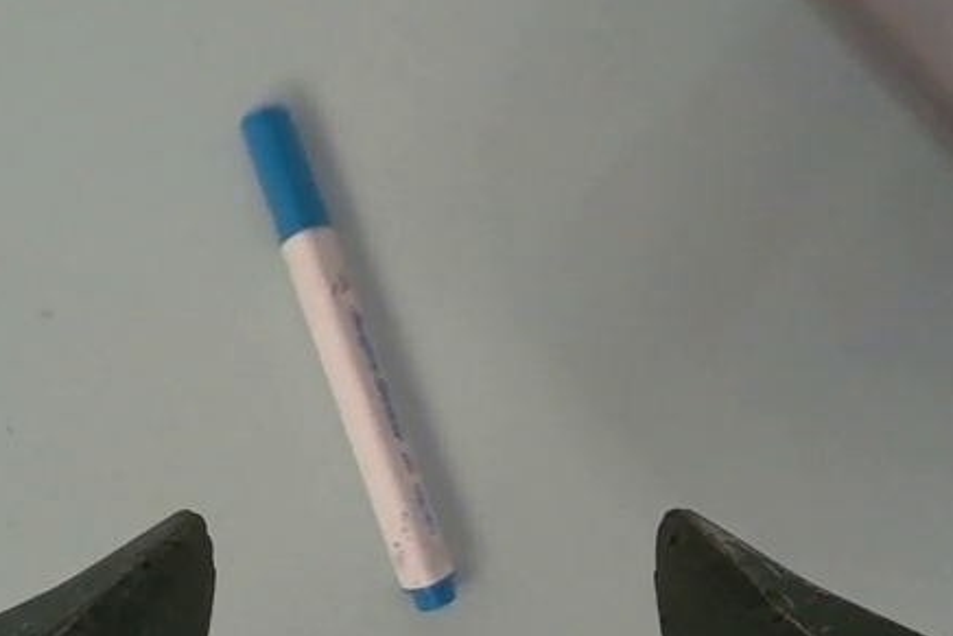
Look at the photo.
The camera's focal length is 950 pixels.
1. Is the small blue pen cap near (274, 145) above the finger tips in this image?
Yes.
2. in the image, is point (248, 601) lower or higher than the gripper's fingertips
Lower.
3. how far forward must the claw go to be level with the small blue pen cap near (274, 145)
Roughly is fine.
Approximately 100 mm.
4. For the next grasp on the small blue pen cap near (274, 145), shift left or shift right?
Left.
